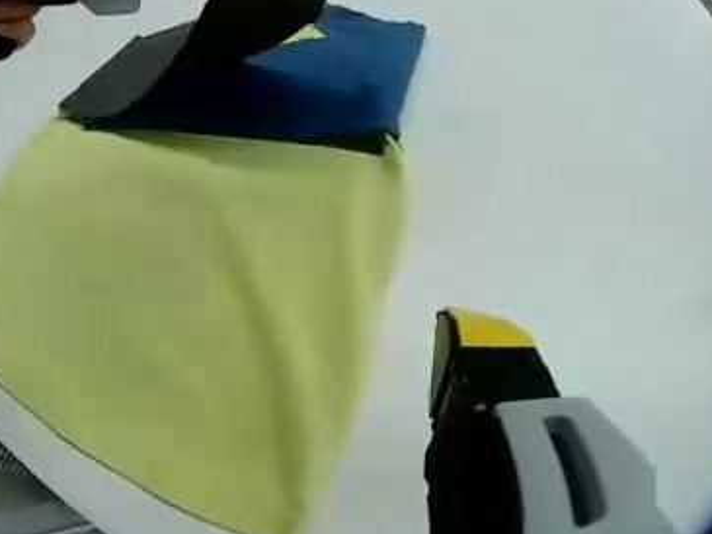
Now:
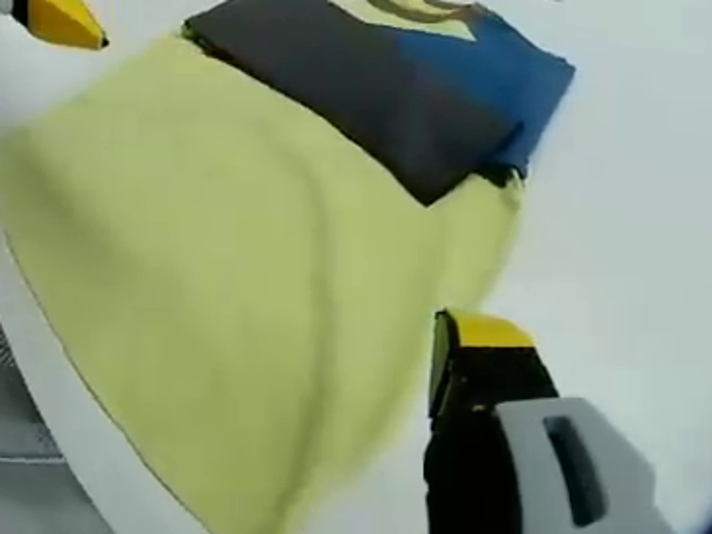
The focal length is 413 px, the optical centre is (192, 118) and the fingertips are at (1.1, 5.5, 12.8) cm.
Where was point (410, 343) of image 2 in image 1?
[340, 313]
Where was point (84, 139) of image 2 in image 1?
[4, 238]
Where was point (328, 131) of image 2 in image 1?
[211, 155]
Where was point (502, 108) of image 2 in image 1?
[362, 84]
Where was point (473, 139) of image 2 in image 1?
[341, 120]
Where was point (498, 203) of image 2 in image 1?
[380, 171]
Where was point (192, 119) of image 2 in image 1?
[90, 190]
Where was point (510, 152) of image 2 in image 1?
[380, 120]
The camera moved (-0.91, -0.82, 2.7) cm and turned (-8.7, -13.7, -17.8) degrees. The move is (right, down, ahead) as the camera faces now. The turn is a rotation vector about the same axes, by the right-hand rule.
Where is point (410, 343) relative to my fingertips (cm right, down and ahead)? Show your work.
Match in image 1: (340, 313)
Lens distortion: too large to triangulate
Estimated depth ≈ 14.7 cm
Right of the camera ≈ 9.8 cm
Down from the camera ≈ 10.2 cm
From the fingertips = (right, down, depth) - fingertips = (9.8, 10.2, 14.7) - (1.1, 5.5, 12.8) = (8.7, 4.7, 1.9) cm
Would closing now pinch that exact spot? no
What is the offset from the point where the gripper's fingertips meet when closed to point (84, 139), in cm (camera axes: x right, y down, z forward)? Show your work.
Match in image 1: (4, 238)
Lens distortion: too large to triangulate
Estimated depth ≈ 32.8 cm
Right of the camera ≈ -8.8 cm
Down from the camera ≈ 1.7 cm
From the fingertips = (right, down, depth) - fingertips = (-8.8, 1.7, 32.8) - (1.1, 5.5, 12.8) = (-9.9, -3.8, 20.0) cm
Would closing now pinch that exact spot? no
